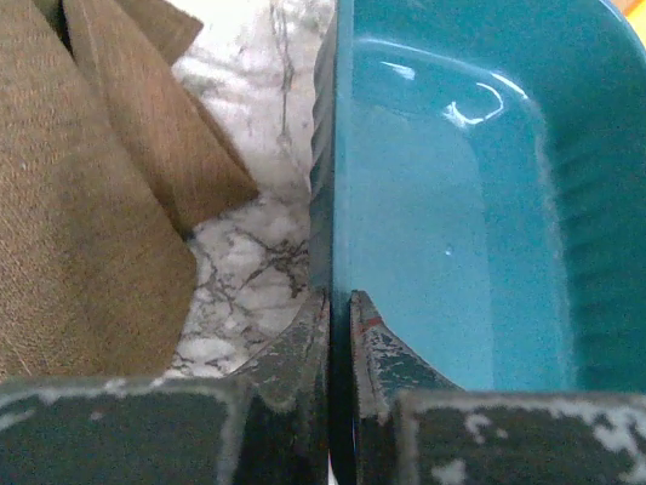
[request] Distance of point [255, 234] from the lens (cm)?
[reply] The depth is 25.0 centimeters.
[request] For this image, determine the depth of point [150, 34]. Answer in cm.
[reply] Close to 28.0 centimeters.
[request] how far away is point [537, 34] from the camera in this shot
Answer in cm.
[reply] The depth is 23.8 centimeters.
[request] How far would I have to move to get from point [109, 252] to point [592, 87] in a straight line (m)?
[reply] ~0.242 meters
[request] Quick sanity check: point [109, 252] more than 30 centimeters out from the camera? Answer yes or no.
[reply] No
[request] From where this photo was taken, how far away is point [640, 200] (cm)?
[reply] Estimated at 21.1 centimeters.
